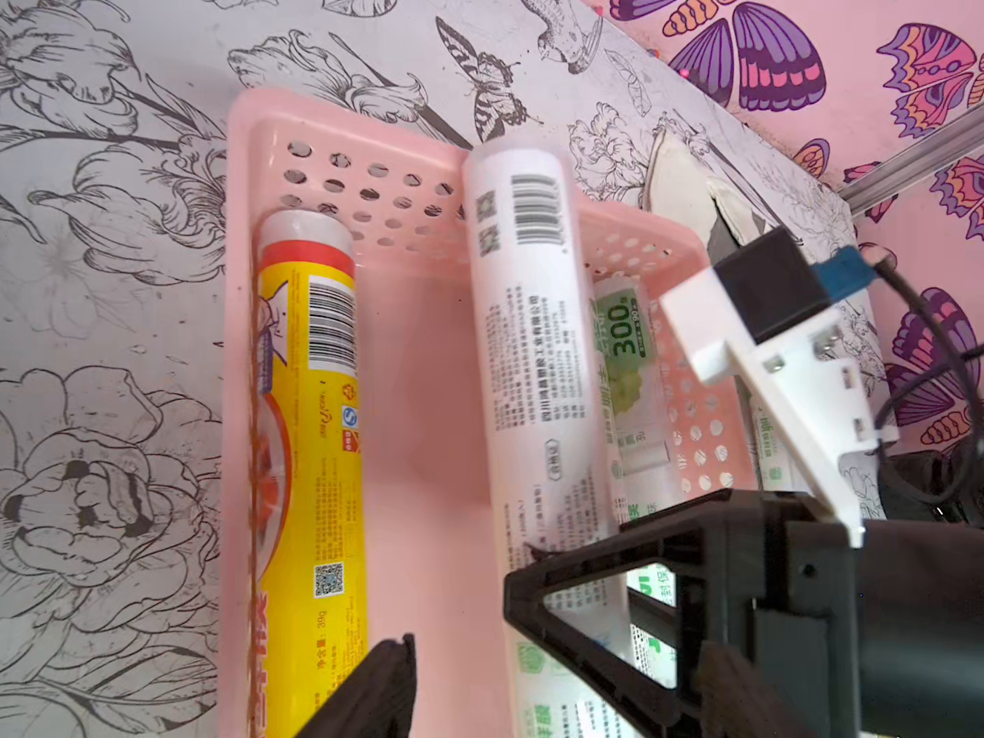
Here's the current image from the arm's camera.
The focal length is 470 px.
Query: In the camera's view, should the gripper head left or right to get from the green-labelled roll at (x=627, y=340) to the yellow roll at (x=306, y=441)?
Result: left
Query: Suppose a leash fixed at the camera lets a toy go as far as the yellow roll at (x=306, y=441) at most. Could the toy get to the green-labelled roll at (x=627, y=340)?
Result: no
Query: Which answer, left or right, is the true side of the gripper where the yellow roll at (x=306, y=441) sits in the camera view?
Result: left
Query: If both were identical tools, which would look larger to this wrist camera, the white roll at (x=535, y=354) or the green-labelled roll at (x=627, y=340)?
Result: the white roll
